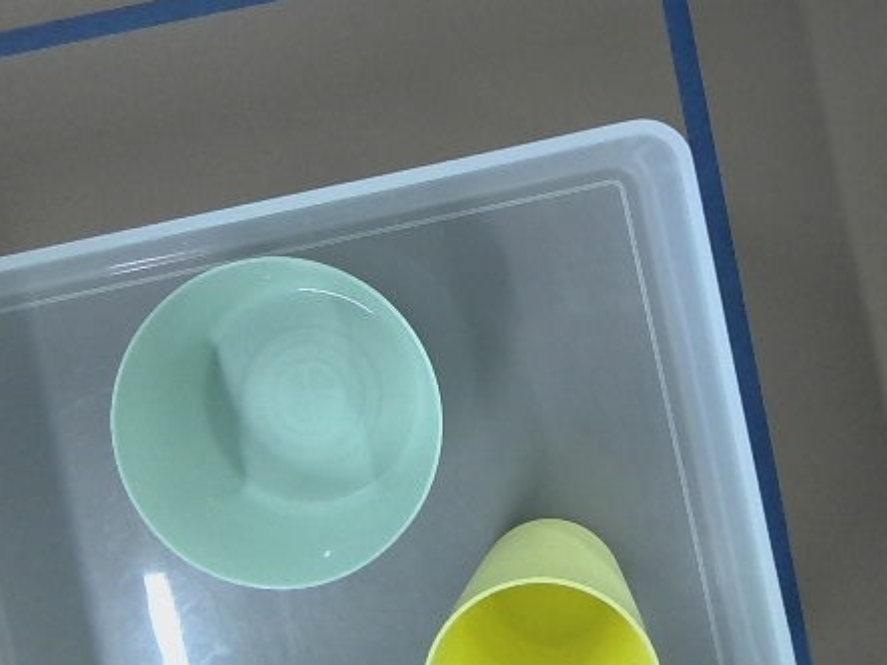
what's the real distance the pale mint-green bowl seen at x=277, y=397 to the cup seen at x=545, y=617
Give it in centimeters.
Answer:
Approx. 13.6 centimeters.
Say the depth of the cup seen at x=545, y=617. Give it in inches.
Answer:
Approx. 14.2 inches.
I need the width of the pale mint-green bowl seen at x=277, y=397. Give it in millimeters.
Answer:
Approx. 120 millimeters.
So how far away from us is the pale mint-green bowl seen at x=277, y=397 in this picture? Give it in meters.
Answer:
Approx. 0.373 meters.
